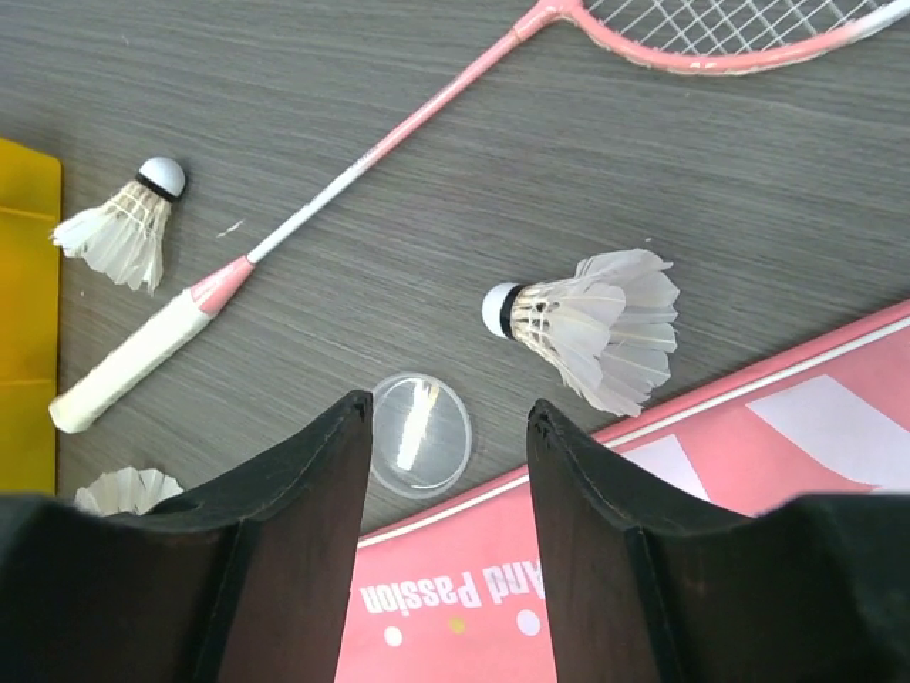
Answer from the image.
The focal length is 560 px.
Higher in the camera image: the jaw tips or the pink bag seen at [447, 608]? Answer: The jaw tips.
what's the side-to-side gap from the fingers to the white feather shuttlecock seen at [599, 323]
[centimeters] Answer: Right 5.4 centimeters.
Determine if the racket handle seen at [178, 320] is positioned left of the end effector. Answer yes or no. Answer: Yes.
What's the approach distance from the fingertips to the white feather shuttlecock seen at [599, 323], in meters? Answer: 0.053 meters.
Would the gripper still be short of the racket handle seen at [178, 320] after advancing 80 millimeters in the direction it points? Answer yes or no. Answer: Yes.
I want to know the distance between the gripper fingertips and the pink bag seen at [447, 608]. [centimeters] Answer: 17.0 centimeters.
